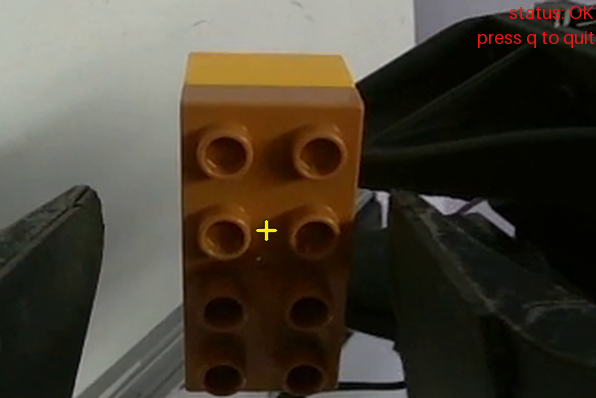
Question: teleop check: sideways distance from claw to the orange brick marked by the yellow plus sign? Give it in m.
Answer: right: 0.005m

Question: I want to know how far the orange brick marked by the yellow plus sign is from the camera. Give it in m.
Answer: about 0.132m

